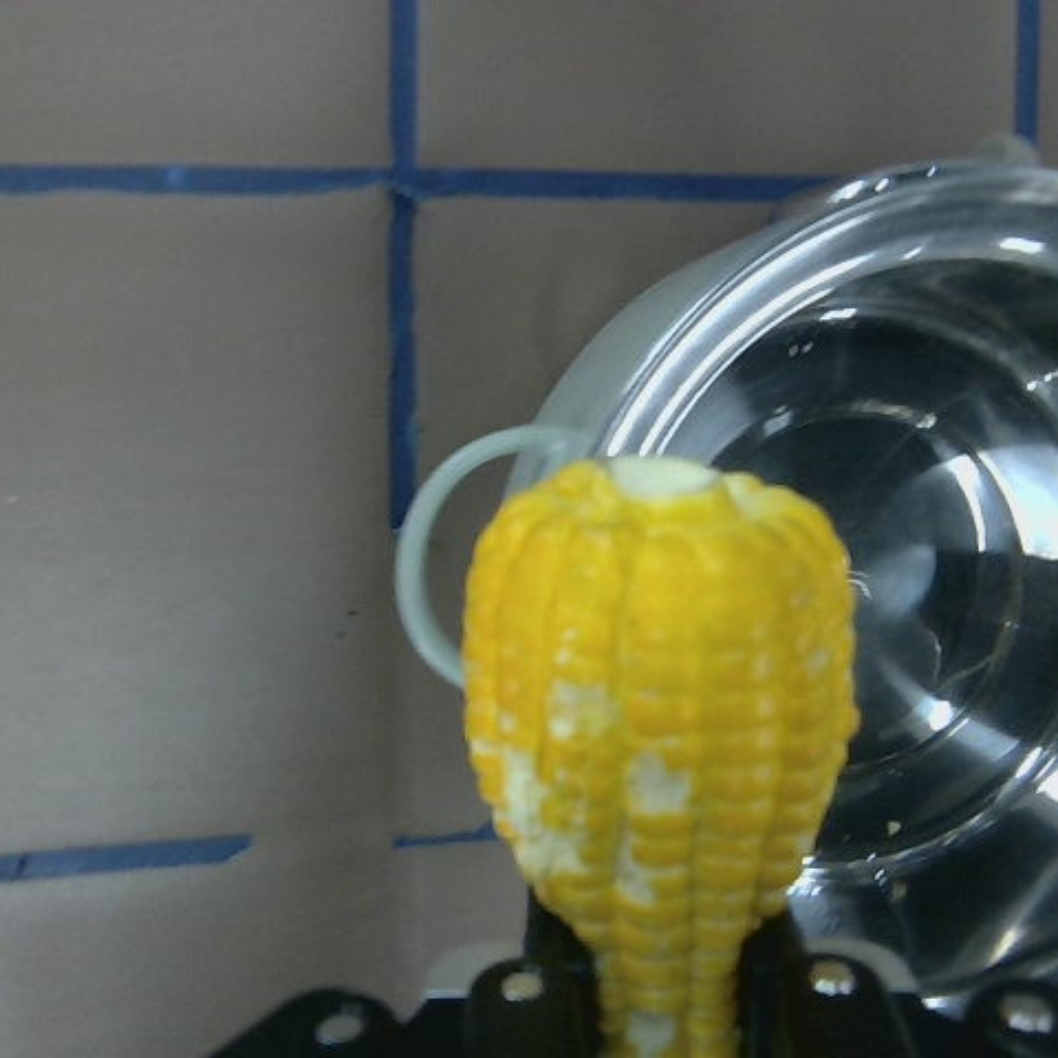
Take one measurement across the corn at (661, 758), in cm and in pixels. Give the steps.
Real size ≈ 4.6 cm
Endpoints: (472, 758), (843, 758)
Size in pixels = 843 - 472 = 371 px
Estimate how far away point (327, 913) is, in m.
0.387
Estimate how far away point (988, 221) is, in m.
0.269
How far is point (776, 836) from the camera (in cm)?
12.4
